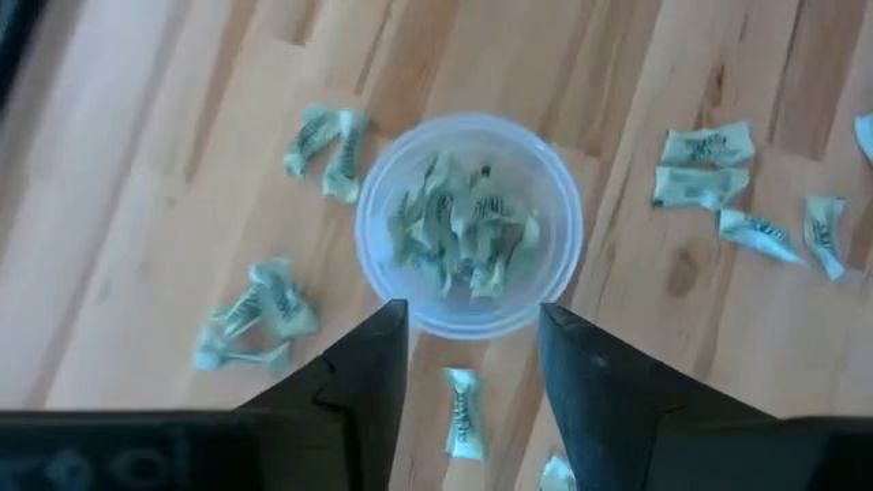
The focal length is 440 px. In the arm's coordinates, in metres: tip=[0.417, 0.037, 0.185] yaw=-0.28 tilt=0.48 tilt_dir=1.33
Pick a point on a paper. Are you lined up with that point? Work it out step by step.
Paper: at (823, 206)
Where the gripper would land: (466, 318)
Offset right in the image ≈ 0.237 m
Offset up in the image ≈ 0.070 m
Image right, in the arm's axes = (cos(yaw), sin(yaw)) = (cos(-0.28), sin(-0.28)) = (0.961, -0.276)
Image up, in the arm's axes = (-sin(yaw), cos(yaw)) = (0.276, 0.961)
Move = offset right × image right + offset up × image up = 0.237 × (0.961, -0.276) + 0.070 × (0.276, 0.961) = (0.247, 0.002) m
Goal = tip + move = (0.417, 0.037) + (0.247, 0.002) = (0.664, 0.039) m
Length of the move = √(0.247² + 0.002²) = 0.247 m
Lined up (within 0.02 m)? 0.247 ≥ 0.02, so no
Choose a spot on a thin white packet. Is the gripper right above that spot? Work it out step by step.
Thin white packet: at (465, 442)
Where the gripper would land: (466, 318)
Offset right in the image ≈ 0.001 m
Offset up in the image ≈ -0.080 m
Image right, in the arm's axes = (cos(yaw), sin(yaw)) = (cos(-0.28), sin(-0.28)) = (0.961, -0.276)
Image up, in the arm's axes = (-sin(yaw), cos(yaw)) = (0.276, 0.961)
Move = offset right × image right + offset up × image up = 0.001 × (0.961, -0.276) + (-0.080) × (0.276, 0.961) = (-0.021, -0.077) m
Goal = tip + move = (0.417, 0.037) + (-0.021, -0.077) = (0.396, -0.040) m
Length of the move = √((-0.021)² + (-0.077)²) = 0.080 m
Lined up (within 0.02 m)? 0.080 ≥ 0.02, so no
